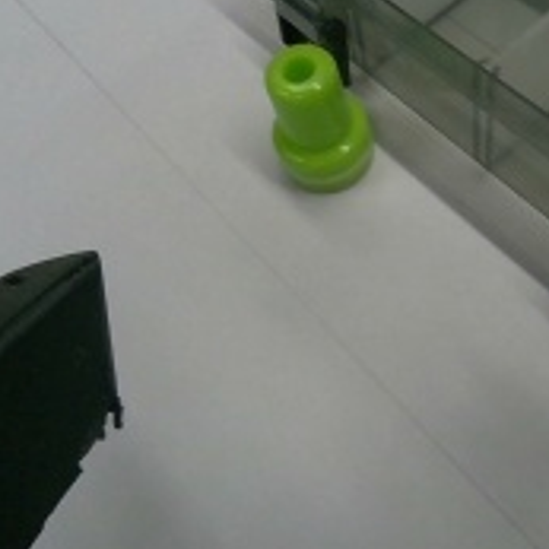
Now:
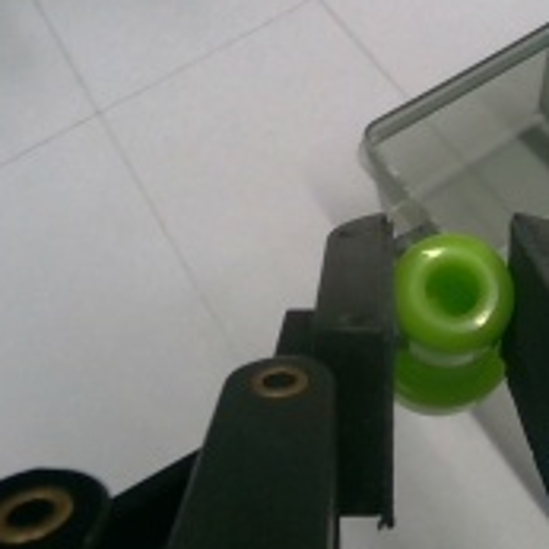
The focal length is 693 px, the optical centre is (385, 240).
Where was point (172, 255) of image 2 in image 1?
[74, 68]
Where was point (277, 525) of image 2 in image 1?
on the gripper
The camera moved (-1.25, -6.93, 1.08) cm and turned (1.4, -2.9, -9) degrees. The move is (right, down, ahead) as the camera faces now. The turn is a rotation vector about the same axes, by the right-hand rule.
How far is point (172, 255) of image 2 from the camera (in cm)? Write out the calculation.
In image 1: (74, 68)
Lens distortion: small
With the camera's turn undone = (74, 68) rotated by (-1.4, 2.9, 9) degrees = (145, 47)
Disparity in y = 47 − 255 = -208 px
Pixels from centre = 47 − 240 = -193 px
Depth = (focal length × move down − pixels from centre × move ahead) ÷ disparity = (693 × (-6.93) − (-193) × 1.08) ÷ (-208) = (-4802.49 − (-208.44)) ÷ (-208) = -4594.05 ÷ (-208) = 22.1 cm
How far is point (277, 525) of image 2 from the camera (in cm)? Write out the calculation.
In image 1: it moves with the camera, so can't triangulate
Depth by eye ≈ 5.2 cm
